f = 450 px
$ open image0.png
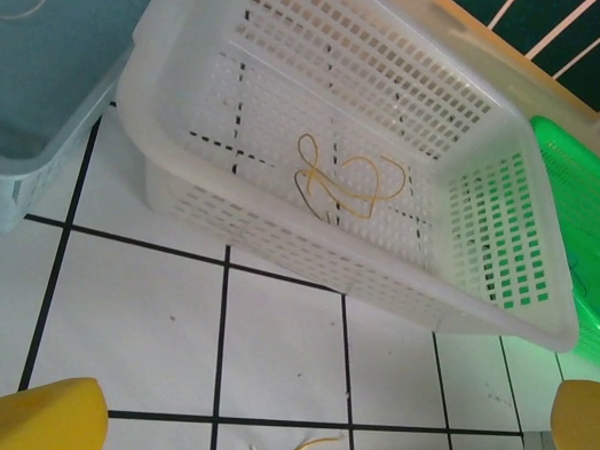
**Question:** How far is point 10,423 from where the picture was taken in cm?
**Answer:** around 7.3 cm

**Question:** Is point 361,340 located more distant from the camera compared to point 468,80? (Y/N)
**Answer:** N

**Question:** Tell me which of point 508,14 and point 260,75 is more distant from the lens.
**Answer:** point 508,14

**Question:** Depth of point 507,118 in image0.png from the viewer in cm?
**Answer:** around 44.9 cm

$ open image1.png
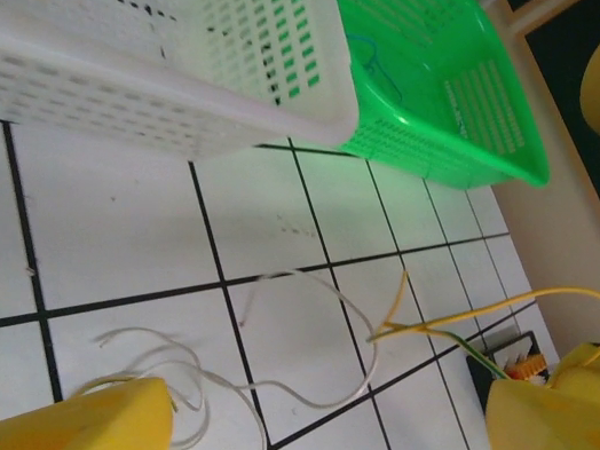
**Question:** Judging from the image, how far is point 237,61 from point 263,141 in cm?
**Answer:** around 8.1 cm

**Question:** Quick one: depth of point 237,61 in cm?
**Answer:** around 30.2 cm

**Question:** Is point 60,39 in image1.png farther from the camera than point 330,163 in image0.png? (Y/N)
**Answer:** N

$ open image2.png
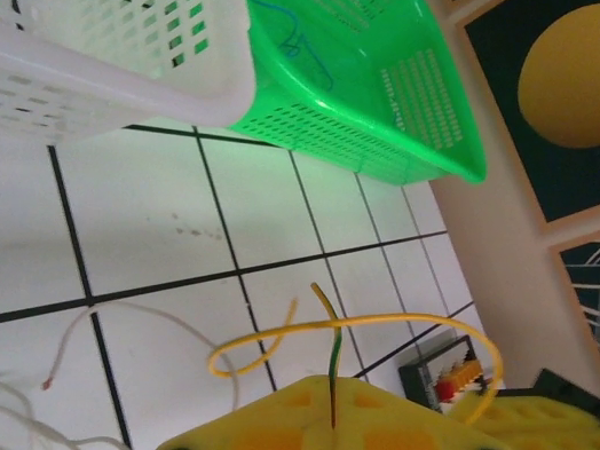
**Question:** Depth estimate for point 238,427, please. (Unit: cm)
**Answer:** around 7.1 cm

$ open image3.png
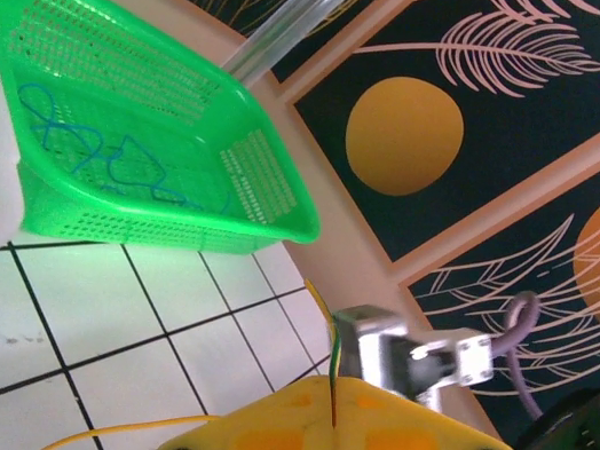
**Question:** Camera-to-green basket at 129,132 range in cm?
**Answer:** around 53.1 cm

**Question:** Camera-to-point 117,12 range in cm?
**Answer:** around 46.9 cm

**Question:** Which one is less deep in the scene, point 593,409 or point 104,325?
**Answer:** point 593,409

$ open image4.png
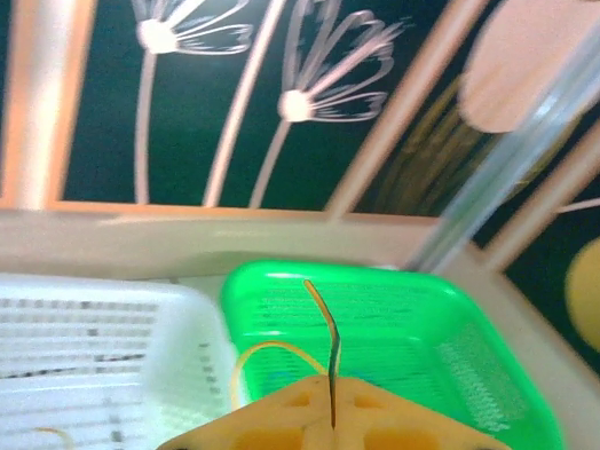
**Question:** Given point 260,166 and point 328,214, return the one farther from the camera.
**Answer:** point 328,214

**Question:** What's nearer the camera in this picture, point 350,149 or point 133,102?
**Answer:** point 133,102

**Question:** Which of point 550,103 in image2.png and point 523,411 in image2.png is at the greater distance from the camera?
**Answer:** point 550,103 in image2.png

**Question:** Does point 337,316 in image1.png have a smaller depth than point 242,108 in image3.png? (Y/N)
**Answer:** Y

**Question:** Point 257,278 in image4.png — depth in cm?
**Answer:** around 47.4 cm

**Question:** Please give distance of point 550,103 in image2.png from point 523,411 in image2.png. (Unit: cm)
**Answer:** around 55.9 cm

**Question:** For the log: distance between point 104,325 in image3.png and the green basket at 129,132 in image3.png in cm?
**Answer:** around 25.2 cm

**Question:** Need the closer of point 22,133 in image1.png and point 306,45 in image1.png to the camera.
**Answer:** point 22,133 in image1.png

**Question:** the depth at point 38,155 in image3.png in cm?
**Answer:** around 28.2 cm

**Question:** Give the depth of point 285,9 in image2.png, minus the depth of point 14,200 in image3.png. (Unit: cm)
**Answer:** 22.8 cm

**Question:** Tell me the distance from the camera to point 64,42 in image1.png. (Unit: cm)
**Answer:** around 14.4 cm

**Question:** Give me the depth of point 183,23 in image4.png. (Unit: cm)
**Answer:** around 34.8 cm

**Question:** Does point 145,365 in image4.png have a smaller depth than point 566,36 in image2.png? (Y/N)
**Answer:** Y

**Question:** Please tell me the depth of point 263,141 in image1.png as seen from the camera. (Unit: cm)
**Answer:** around 25.3 cm

